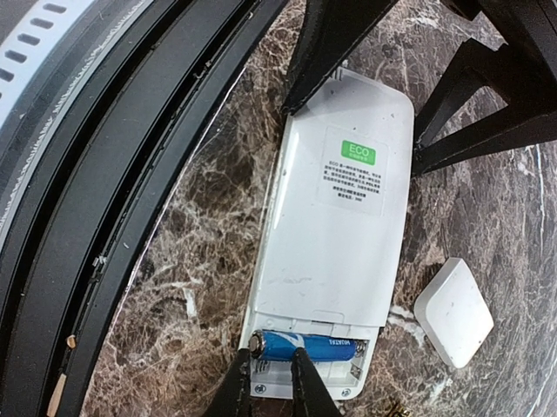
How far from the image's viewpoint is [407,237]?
0.13m

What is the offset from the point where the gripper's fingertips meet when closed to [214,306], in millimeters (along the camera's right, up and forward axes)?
(-22, 14, 16)

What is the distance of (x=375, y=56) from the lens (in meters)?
0.14

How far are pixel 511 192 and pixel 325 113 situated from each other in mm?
150

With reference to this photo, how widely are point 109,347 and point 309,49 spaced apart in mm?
129

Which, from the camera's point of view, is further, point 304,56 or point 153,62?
point 153,62

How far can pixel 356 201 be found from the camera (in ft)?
0.35

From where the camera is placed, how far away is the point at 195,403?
10.3cm

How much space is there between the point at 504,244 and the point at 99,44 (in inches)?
9.86

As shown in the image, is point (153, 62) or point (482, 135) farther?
point (153, 62)

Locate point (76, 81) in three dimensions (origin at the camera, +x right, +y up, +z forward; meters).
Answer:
(-0.084, 0.055, 0.102)

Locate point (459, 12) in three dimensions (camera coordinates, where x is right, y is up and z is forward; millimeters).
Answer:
(79, 82, 88)

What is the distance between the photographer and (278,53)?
0.418 ft

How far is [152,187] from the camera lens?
0.360 ft

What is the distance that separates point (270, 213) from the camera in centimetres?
10.4

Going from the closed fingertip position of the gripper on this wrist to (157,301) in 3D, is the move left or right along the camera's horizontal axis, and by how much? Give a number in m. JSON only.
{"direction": "left", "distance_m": 0.044}

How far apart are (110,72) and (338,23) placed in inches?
3.89

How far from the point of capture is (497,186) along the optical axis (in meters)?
0.15

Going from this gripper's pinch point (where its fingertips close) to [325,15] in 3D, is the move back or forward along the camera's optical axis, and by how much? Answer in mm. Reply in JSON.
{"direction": "back", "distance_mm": 28}

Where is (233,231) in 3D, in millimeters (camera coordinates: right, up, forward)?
(-14, -9, 115)

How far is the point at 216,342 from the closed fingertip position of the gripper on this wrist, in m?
0.03

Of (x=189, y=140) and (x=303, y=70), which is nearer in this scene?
(x=303, y=70)

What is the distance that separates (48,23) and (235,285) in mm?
158

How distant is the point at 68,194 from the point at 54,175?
11 millimetres

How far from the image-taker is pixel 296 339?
95 millimetres
